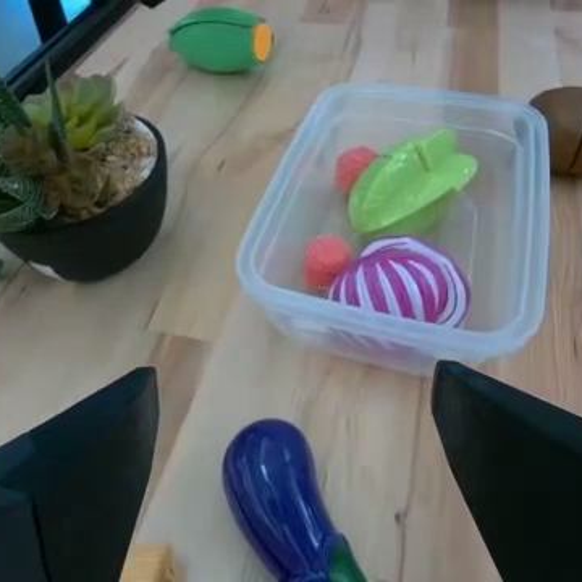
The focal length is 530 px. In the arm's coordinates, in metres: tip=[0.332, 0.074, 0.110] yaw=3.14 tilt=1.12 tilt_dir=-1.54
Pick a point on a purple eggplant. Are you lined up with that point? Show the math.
Purple eggplant: pixel (280, 514)
Going straight down, the gripper lands at: (292, 544)
Error right in the image ≈ -0.004 m
Error up in the image ≈ 0.009 m
Image right, in the arm's axes = (cos(yaw), sin(yaw)) = (cos(3.14), sin(3.14)) = (-1.000, 0.002)
Image up, in the arm's axes = (-sin(yaw), cos(yaw)) = (-0.002, -1.000)
Move = error right * image right + error up * image up = -0.004 * (-1.000, 0.002) + 0.009 * (-0.002, -1.000) = (0.004, -0.009) m
Goal = tip + move = (0.332, 0.074) + (0.004, -0.009) = (0.336, 0.065) m
Length of the move = sqrt(0.004^2 + (-0.009)^2) = 0.010 m
Lined up (within 0.02 m)? 0.010 < 0.02, so yes
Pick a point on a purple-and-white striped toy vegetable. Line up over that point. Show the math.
Purple-and-white striped toy vegetable: pixel (406, 282)
Going straight down, the gripper lands at: (292, 544)
Error right in the image ≈ 0.054 m
Error up in the image ≈ 0.095 m
Image right, in the arm's axes = (cos(yaw), sin(yaw)) = (cos(3.14), sin(3.14)) = (-1.000, 0.002)
Image up, in the arm's axes = (-sin(yaw), cos(yaw)) = (-0.002, -1.000)
Move = error right * image right + error up * image up = 0.054 * (-1.000, 0.002) + 0.095 * (-0.002, -1.000) = (-0.054, -0.095) m
Goal = tip + move = (0.332, 0.074) + (-0.054, -0.095) = (0.278, -0.021) m
Length of the move = sqrt((-0.054)^2 + (-0.095)^2) = 0.109 m
Lined up before moving (within 0.02 m)? 0.109 >= 0.02, so no
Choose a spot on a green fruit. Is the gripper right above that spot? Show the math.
Green fruit: pixel (223, 39)
Going straight down, the gripper lands at: (292, 544)
Error right in the image ≈ -0.031 m
Error up in the image ≈ 0.367 m
Image right, in the arm's axes = (cos(yaw), sin(yaw)) = (cos(3.14), sin(3.14)) = (-1.000, 0.002)
Image up, in the arm's axes = (-sin(yaw), cos(yaw)) = (-0.002, -1.000)
Move = error right * image right + error up * image up = -0.031 * (-1.000, 0.002) + 0.367 * (-0.002, -1.000) = (0.030, -0.367) m
Goal = tip + move = (0.332, 0.074) + (0.030, -0.367) = (0.362, -0.293) m
Length of the move = sqrt(0.030^2 + (-0.367)^2) = 0.368 m
Lined up (within 0.02 m)? 0.368 >= 0.02, so no
